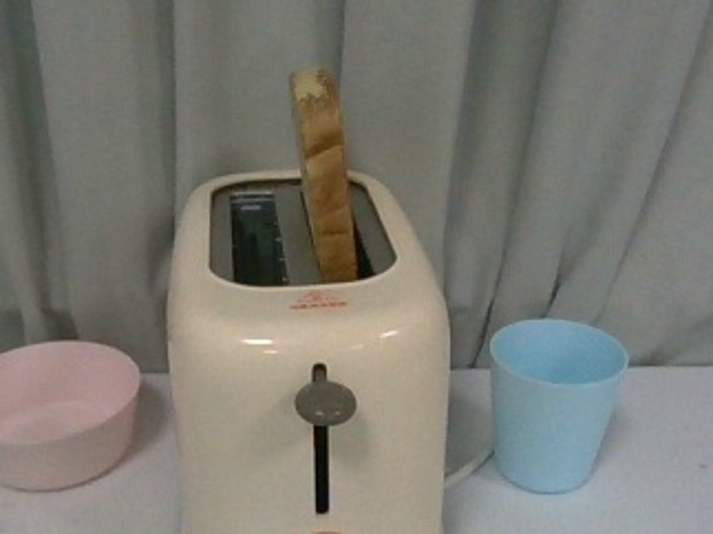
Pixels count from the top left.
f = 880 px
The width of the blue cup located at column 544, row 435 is 0.066 m.
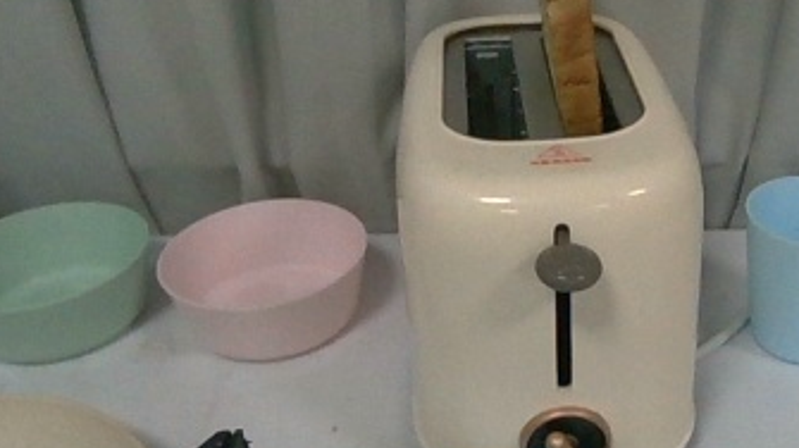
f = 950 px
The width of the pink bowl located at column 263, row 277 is 0.110 m.
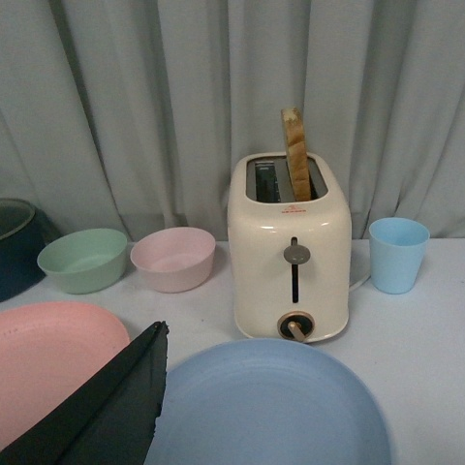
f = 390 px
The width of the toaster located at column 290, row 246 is 0.121 m.
